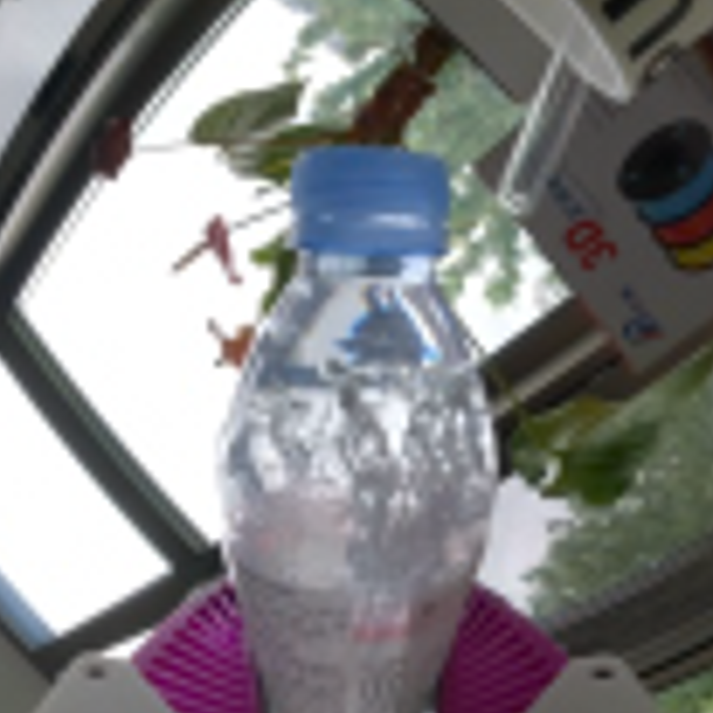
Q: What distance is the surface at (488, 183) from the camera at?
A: 0.422 m
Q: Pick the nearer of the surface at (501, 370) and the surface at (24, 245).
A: the surface at (501, 370)
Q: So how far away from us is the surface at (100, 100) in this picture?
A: 0.819 m
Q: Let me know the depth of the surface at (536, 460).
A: 0.492 m
